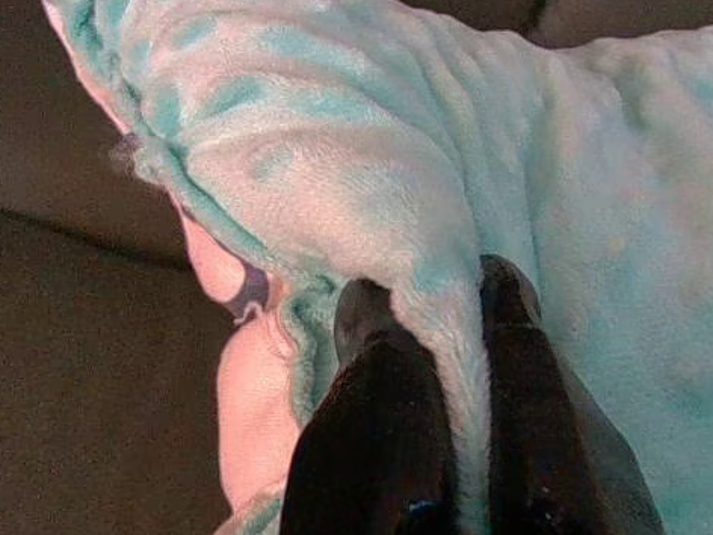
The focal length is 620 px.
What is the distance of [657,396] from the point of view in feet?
0.335

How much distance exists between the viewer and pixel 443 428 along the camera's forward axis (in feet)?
0.212

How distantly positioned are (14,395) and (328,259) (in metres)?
0.259

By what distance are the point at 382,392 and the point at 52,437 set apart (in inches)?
10.74

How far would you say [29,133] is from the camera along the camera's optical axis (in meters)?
0.379

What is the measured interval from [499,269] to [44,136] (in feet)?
1.214

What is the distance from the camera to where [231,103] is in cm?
11.5

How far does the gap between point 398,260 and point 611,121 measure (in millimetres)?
97

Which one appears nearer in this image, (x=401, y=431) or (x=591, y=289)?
(x=401, y=431)

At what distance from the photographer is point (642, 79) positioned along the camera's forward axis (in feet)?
0.513

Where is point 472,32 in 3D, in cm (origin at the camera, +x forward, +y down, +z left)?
(16.1, -6.3, -3.1)

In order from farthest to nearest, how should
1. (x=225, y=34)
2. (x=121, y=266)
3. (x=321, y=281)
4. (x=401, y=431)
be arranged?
1. (x=121, y=266)
2. (x=225, y=34)
3. (x=321, y=281)
4. (x=401, y=431)

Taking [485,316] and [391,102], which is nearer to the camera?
[485,316]

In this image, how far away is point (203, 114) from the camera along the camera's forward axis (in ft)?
0.387

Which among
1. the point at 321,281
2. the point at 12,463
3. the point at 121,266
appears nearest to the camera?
the point at 321,281

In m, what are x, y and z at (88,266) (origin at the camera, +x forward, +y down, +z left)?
(0.345, 0.000, 0.148)

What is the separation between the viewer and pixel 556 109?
0.484ft

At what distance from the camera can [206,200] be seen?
0.116 m

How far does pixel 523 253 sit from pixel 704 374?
3.9cm

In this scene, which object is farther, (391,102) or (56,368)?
(56,368)

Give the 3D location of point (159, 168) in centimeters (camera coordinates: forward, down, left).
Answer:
(12.1, -1.9, 3.8)

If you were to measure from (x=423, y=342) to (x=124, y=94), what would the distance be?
3.92 inches

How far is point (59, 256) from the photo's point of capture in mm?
343
